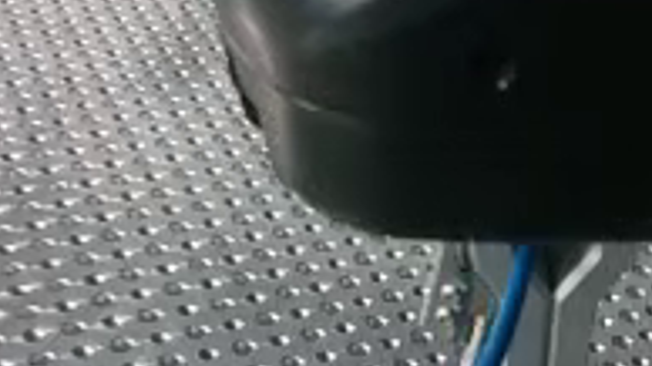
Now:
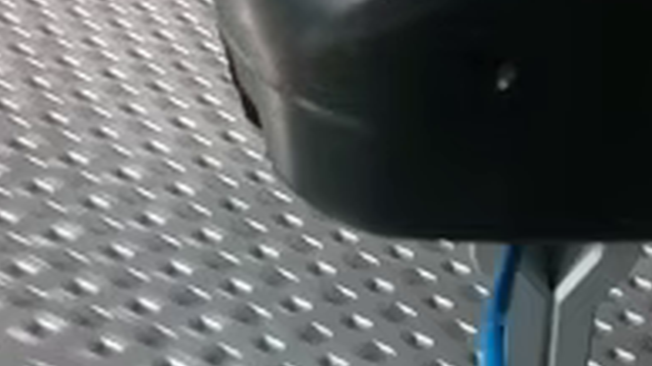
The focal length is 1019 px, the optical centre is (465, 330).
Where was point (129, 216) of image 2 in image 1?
[110, 362]
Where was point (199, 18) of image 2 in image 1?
[183, 152]
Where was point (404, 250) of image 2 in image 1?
out of view
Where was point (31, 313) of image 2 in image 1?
out of view
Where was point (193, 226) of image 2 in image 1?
out of view
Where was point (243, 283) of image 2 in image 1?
out of view
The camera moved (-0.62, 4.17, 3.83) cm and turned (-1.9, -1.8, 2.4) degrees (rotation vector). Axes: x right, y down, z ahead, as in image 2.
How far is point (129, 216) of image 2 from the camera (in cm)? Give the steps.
Match in image 1: (110, 362)
Lens distortion: small
Without the rotation = (110, 362) rotated by (1.9, 1.8, -2.4) degrees = (147, 342)
Parallax in y = 342 − 216 = 126 px
Pixels from centre = 342 − 330 = 12 px
Depth = (focal length × move down − pixels from centre × move ahead) ÷ parallax = (1019 × 4.17 − 12 × 3.83) ÷ 126 = (4249.23 − 45.96) ÷ 126 = 4203.27 ÷ 126 = 33.4 cm
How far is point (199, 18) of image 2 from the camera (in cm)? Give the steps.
Match in image 1: (183, 152)
Lens distortion: small
Without the rotation = (183, 152) rotated by (1.9, 1.8, -2.4) degrees = (208, 130)
Parallax in y = 130 − 18 = 112 px
Pixels from centre = 130 − 330 = -200 px
Depth = (focal length × move down − pixels from centre × move ahead) ÷ parallax = (1019 × 4.17 − (-200) × 3.83) ÷ 112 = (4249.23 − (-766)) ÷ 112 = 5015.23 ÷ 112 = 44.8 cm
